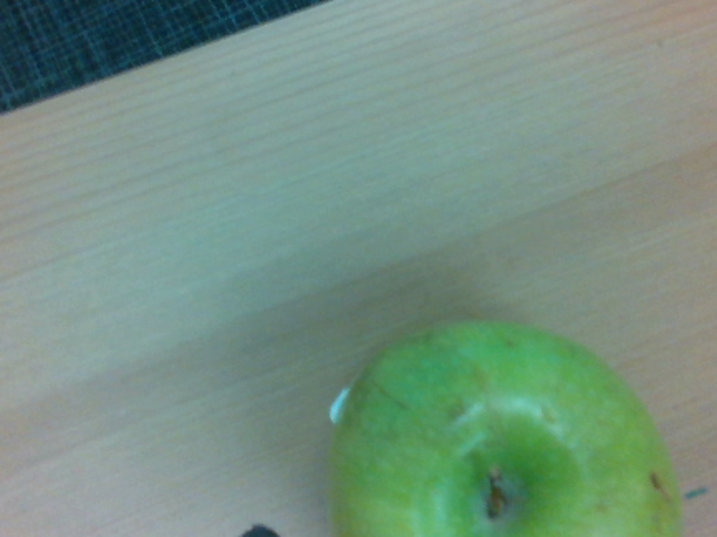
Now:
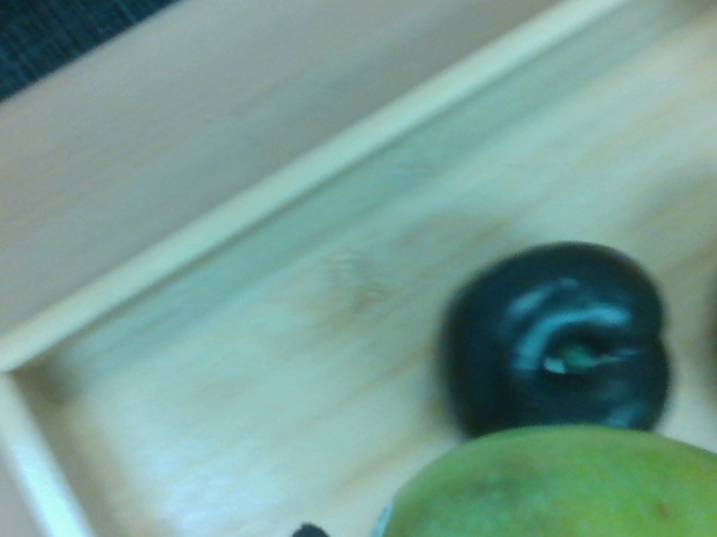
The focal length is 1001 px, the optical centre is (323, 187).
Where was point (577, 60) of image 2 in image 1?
out of view
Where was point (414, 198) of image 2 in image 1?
out of view
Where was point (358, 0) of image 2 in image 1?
out of view
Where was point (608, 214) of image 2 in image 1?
out of view
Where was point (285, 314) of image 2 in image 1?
out of view
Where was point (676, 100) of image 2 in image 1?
out of view
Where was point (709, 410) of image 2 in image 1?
out of view
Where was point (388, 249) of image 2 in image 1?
out of view
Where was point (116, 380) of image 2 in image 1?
out of view
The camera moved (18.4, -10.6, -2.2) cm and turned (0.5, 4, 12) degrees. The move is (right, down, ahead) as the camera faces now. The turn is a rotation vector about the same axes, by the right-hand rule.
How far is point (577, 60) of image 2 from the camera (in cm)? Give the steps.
In image 1: out of view, so can't triangulate
Depth by eye: about 30.9 cm
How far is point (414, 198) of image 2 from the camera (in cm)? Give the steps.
In image 1: out of view, so can't triangulate
Depth by eye: about 31.0 cm
